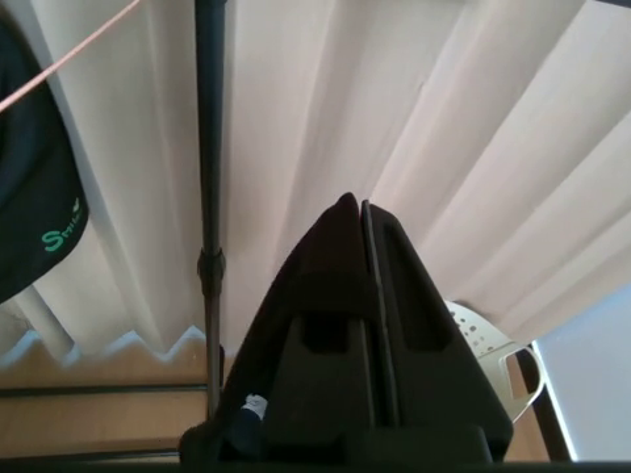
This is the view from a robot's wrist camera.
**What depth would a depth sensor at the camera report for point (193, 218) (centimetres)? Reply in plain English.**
It's 80 cm away.

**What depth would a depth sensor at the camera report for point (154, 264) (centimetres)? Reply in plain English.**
It's 87 cm away.

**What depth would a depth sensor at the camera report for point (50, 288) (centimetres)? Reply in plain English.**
It's 91 cm away.

